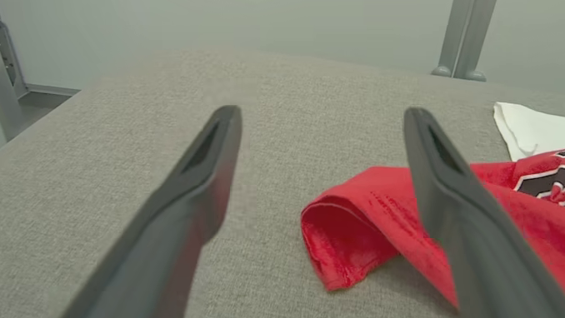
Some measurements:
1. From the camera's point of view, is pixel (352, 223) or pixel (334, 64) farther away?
pixel (334, 64)
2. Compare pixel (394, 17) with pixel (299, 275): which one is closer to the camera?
pixel (299, 275)
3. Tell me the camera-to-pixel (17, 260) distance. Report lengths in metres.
0.270 m
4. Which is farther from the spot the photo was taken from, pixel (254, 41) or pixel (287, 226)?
pixel (254, 41)
